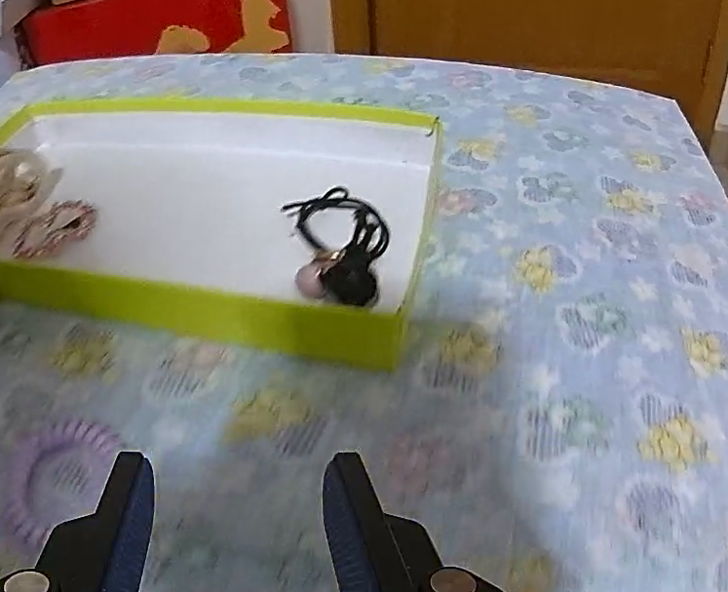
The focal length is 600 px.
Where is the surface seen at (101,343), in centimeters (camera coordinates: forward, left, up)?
(24.2, 11.3, -2.1)

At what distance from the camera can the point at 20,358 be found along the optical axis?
0.235 metres

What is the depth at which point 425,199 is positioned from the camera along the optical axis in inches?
12.33

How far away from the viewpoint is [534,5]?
3.270 ft

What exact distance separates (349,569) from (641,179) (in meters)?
0.319

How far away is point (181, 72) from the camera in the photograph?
17.42 inches

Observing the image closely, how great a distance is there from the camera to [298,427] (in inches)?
8.51

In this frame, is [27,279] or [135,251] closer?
[27,279]

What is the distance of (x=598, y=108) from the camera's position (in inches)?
15.73

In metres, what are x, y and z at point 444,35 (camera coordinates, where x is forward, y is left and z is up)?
(1.017, -0.164, 0.468)

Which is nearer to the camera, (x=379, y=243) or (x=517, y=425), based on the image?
(x=517, y=425)

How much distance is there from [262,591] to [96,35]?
2.766 ft

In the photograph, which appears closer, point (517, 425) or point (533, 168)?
point (517, 425)

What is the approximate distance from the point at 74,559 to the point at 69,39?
0.889 meters

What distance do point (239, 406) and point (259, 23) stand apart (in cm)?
76.1

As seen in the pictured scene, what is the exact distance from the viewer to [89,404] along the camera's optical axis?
0.720 feet

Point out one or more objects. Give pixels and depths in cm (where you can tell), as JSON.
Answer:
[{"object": "purple spiral tie", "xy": [63, 462]}, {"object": "blue flowered cloth", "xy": [629, 350], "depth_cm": 24.4}, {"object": "pink bead", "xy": [310, 280], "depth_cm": 25.4}, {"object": "lime-green tray", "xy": [161, 301], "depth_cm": 23.2}]

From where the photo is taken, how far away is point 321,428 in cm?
21.7
